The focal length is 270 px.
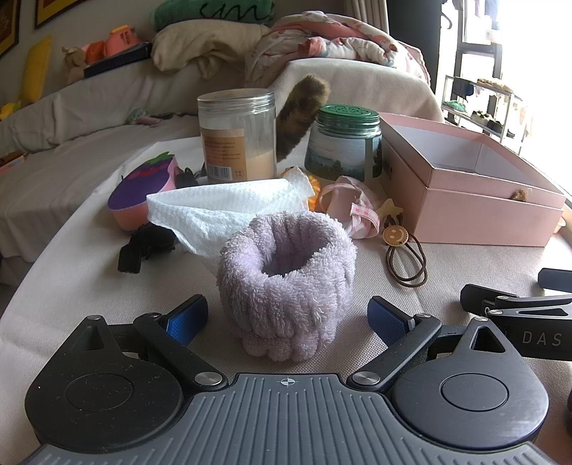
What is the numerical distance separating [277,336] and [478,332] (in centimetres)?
8.0

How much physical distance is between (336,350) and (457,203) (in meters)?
0.14

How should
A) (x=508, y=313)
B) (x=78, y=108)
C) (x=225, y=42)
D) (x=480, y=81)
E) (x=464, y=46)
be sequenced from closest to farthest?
1. (x=508, y=313)
2. (x=225, y=42)
3. (x=78, y=108)
4. (x=480, y=81)
5. (x=464, y=46)

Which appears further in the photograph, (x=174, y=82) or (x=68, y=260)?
(x=174, y=82)

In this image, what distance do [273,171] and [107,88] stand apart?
106.9 cm

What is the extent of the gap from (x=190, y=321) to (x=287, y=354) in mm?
48

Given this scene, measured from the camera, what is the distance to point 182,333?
0.354 feet

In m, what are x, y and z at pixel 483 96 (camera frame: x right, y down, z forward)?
(1.883, -1.336, 1.762)

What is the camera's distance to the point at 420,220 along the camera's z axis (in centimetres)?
19.0

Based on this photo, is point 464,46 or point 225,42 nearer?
point 225,42

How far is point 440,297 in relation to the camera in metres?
0.16

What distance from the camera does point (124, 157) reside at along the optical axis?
553 millimetres

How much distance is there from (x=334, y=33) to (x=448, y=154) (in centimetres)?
40.0

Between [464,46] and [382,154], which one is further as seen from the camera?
[464,46]

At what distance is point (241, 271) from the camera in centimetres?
11.0

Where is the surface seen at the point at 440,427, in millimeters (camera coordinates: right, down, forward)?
(32, 40, 38)

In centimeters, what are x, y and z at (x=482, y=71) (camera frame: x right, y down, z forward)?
(198.3, -166.4, 175.2)

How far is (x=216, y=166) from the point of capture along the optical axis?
23.7cm

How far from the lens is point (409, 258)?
0.19m

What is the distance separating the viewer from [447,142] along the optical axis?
12.77 inches

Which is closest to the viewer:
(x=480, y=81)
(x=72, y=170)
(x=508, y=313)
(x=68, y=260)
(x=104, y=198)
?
(x=508, y=313)

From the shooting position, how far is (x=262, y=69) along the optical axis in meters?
0.61

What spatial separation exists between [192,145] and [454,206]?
0.38m
